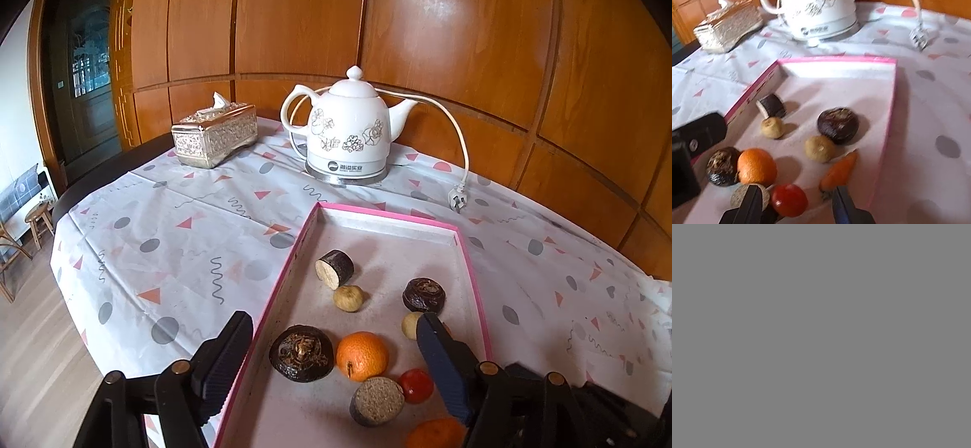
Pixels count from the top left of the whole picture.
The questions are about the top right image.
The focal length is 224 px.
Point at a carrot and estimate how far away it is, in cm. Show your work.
Position in the image: (840, 171)
Edge pixels: (831, 165), (850, 179)
Span in the image = sqrt((850 - 831)^2 + (179 - 165)^2) = 24 px
Actual span ≈ 1.9 cm
Depth = focal length * actual span / span in the image = 224 * 1.9 / 24 = 17.7 cm
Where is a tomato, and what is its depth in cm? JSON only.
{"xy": [789, 200], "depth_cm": 16.6}
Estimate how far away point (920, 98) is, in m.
0.23
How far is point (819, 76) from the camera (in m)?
0.32
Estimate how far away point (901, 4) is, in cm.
39.6
